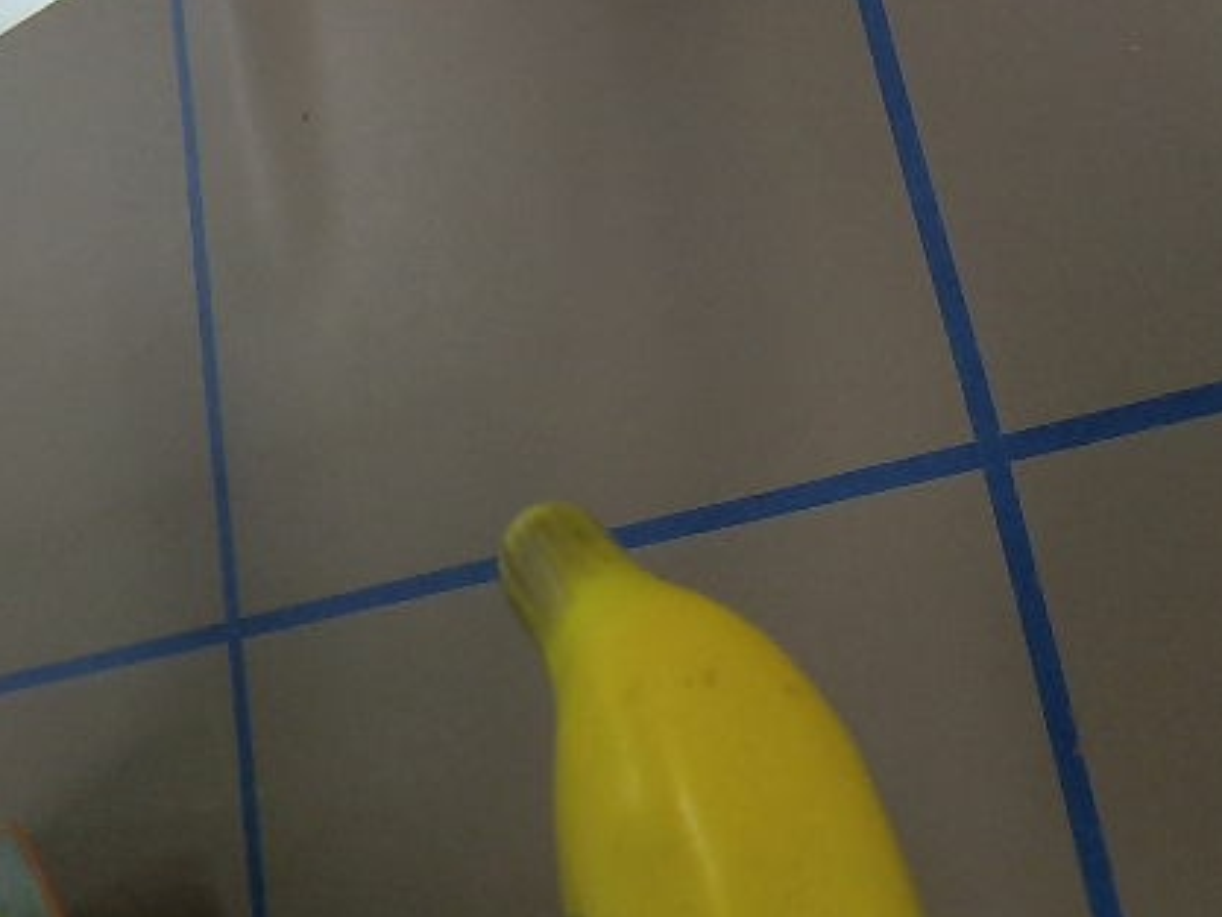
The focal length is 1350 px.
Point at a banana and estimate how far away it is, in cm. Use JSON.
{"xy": [725, 830], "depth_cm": 13.7}
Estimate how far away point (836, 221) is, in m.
0.533
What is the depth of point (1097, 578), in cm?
46.1
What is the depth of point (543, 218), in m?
0.612
